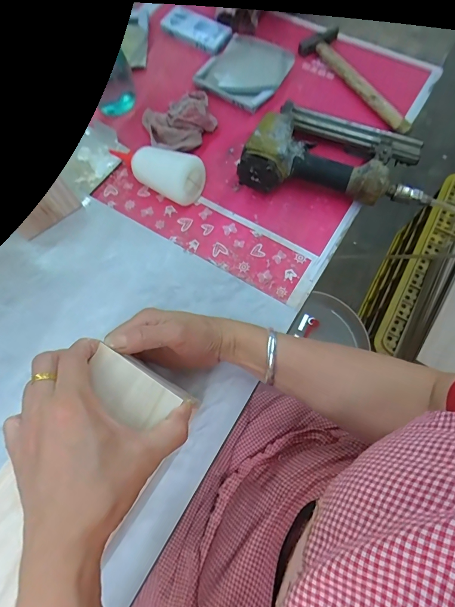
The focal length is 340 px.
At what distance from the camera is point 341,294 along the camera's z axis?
1.186 m

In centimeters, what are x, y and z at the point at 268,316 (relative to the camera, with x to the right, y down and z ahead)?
(5.1, 1.6, 41.8)

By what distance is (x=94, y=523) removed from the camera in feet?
0.636

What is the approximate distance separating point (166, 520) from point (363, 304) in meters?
0.979

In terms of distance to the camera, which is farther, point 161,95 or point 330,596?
point 161,95

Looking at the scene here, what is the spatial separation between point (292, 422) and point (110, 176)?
0.449 metres

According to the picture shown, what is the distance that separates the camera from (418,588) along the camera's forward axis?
150 mm

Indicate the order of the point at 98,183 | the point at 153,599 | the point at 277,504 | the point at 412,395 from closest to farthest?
the point at 412,395 < the point at 277,504 < the point at 153,599 < the point at 98,183

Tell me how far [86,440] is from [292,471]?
25.7cm

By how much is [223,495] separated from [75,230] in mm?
403

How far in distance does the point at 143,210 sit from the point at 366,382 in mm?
377

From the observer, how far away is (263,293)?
1.413ft

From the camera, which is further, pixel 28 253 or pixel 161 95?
pixel 161 95

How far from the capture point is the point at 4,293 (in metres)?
0.440

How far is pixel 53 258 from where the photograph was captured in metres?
0.455

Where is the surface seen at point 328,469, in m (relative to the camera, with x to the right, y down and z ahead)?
(0.110, 0.181, 0.368)

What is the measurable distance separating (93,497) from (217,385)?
0.207 metres

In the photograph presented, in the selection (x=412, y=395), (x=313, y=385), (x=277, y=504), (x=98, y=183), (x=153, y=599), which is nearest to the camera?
(x=412, y=395)

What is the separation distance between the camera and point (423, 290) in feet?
2.682

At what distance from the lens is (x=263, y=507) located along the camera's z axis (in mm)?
371

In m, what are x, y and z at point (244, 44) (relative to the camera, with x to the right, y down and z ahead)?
(0.029, -0.439, 0.570)

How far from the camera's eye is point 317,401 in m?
0.324

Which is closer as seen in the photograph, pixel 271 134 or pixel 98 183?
pixel 271 134
